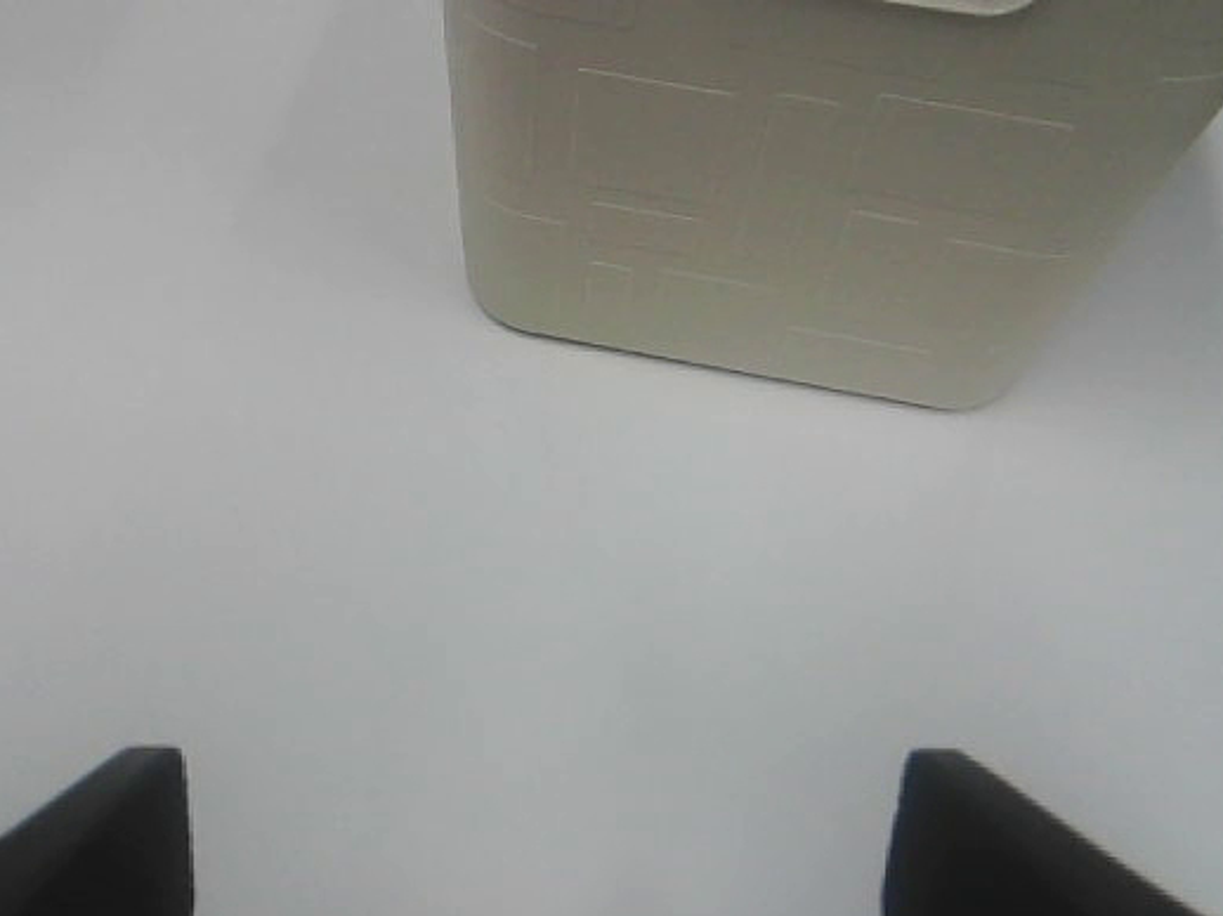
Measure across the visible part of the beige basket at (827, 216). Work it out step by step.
Physical size ≈ 22.8 cm
Edge pixels: (459, 205), (1141, 205)
Size in the image = 1141 − 459 = 682 px
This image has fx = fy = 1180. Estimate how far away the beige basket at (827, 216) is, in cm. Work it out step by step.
Depth = focal length × physical size / size in the image = 1180 × 22.8 / 682 = 39.4 cm
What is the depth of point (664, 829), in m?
0.37
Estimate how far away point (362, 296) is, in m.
0.50
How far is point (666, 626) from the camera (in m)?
0.41
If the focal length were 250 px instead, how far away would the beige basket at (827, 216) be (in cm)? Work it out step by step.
Depth = focal length × physical size / size in the image = 250 × 22.8 / 682 = 8.4 cm
